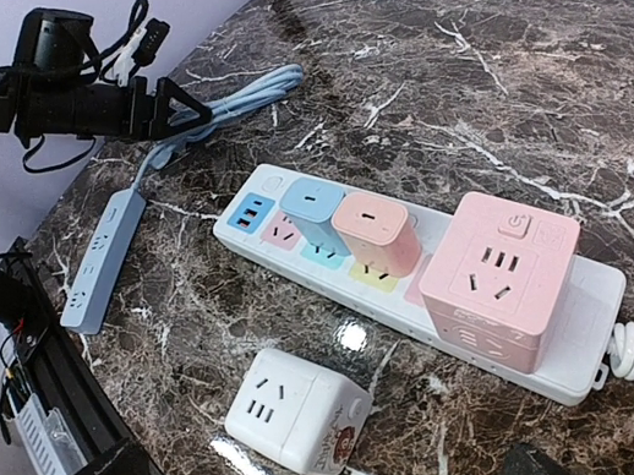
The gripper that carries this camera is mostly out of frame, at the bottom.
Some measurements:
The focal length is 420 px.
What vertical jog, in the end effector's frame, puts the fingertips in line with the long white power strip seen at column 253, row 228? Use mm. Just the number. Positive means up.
-32
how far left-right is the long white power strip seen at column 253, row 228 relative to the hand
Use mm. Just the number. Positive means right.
-57
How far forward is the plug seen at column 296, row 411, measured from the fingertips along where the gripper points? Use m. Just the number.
0.09
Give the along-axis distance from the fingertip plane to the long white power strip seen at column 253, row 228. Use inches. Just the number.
9
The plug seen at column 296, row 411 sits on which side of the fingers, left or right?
left
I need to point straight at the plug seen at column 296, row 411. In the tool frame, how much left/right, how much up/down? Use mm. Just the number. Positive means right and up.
(-15, -71)
